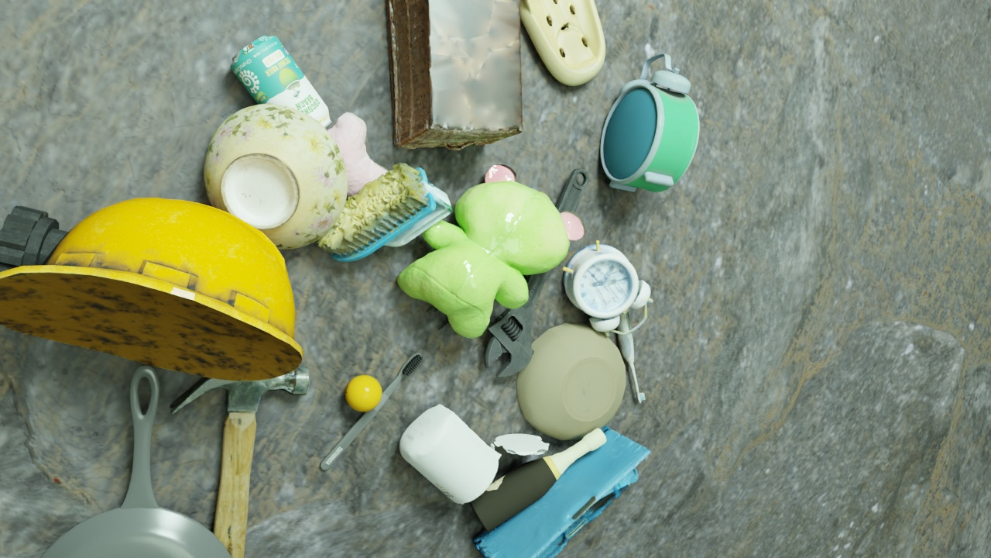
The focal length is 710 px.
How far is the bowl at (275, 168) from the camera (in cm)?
68.3
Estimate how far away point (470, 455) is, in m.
0.789
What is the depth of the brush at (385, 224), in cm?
74.9
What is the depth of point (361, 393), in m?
0.764
